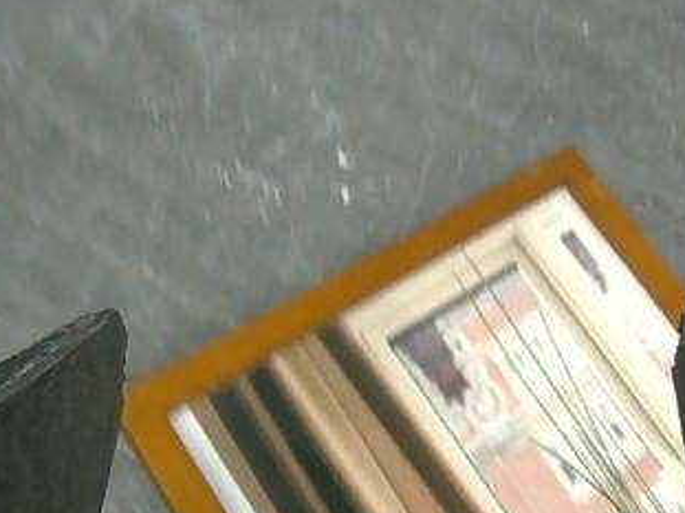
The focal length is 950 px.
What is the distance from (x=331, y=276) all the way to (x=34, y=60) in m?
0.22

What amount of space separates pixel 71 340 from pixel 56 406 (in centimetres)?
1.2

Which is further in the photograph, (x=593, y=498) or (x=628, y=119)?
(x=628, y=119)

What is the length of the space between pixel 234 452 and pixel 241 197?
0.15 metres

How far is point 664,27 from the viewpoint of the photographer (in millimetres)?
717

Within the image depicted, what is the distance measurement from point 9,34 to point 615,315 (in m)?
0.41

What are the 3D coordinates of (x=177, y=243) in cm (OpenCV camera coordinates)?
(-9.2, -0.8, 55.0)

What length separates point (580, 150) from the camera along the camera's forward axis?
645 millimetres

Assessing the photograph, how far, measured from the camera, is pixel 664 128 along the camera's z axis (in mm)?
673

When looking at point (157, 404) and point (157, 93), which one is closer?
point (157, 404)

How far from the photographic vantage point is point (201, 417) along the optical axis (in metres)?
0.51

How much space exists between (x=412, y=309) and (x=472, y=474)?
0.328 feet

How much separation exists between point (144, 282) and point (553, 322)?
0.797 ft

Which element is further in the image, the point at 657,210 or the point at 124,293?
the point at 657,210

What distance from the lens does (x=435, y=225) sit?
589 millimetres

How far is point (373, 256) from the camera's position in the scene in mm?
571

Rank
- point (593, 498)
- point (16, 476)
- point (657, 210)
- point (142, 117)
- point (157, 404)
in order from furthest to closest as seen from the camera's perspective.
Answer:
point (657, 210) > point (142, 117) > point (593, 498) > point (157, 404) > point (16, 476)

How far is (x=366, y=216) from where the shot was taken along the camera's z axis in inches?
23.05

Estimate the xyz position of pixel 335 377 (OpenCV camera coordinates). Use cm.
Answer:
(-0.2, 6.7, 53.1)

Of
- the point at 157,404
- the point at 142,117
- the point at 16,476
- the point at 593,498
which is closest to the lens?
the point at 16,476

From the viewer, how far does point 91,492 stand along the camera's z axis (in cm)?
13.5

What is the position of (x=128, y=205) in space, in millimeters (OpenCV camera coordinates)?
(-120, -29, 552)

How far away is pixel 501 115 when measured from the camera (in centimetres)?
64.3
